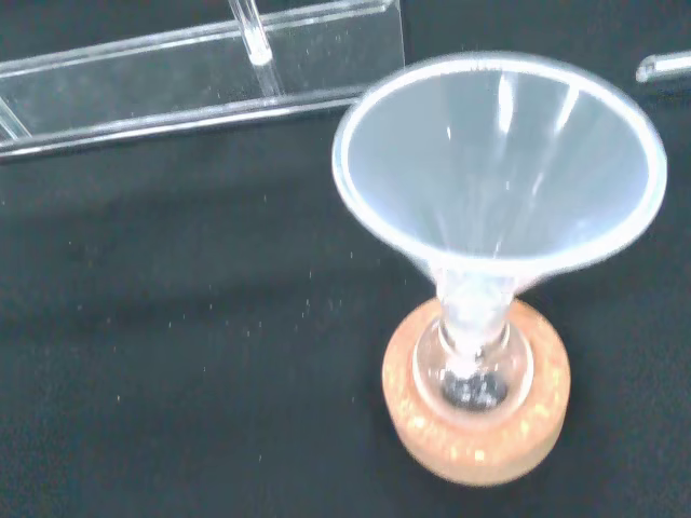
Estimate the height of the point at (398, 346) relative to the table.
Its height is 1.1 inches.

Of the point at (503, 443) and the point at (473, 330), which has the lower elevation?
The point at (503, 443) is lower.

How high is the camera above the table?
The camera is at 11.7 inches.

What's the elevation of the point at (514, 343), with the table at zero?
It's 1.7 inches up.

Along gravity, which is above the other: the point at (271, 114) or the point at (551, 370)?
The point at (551, 370) is higher.

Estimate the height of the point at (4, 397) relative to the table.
It's 0.0 inches up.

